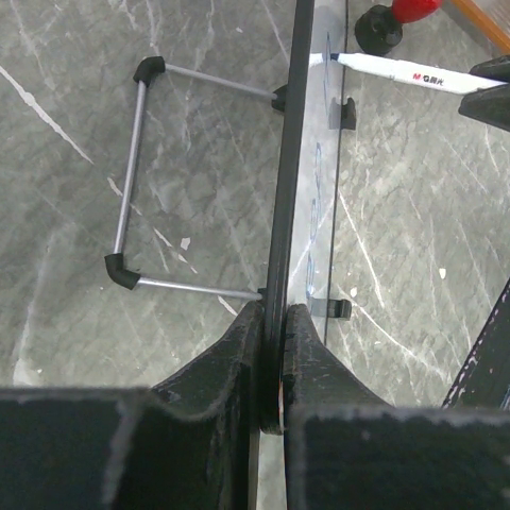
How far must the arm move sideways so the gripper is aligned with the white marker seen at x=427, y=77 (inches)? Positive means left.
-2.7
